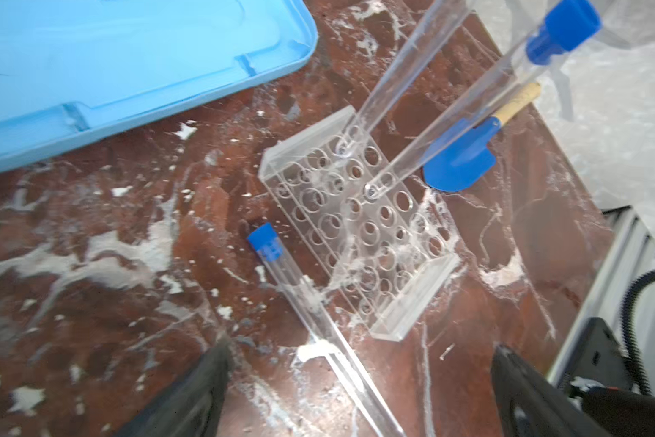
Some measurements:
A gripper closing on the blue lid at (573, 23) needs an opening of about 1.4 cm.
